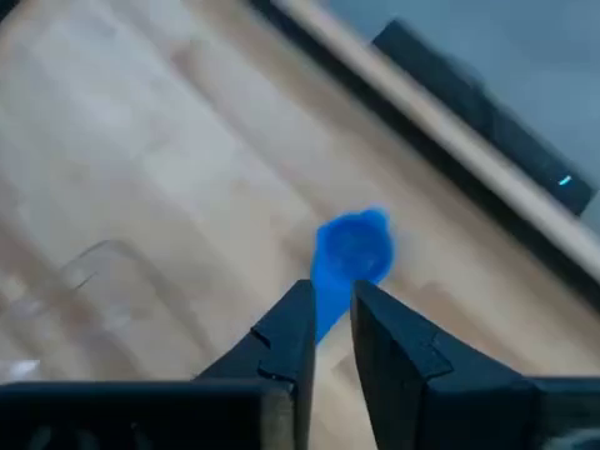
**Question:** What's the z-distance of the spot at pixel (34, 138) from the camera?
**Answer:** 0.427 meters.

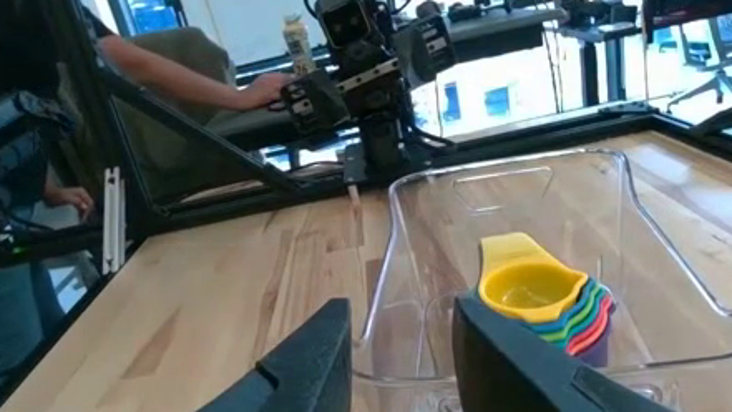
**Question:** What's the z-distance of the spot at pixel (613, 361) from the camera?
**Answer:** 0.340 meters.

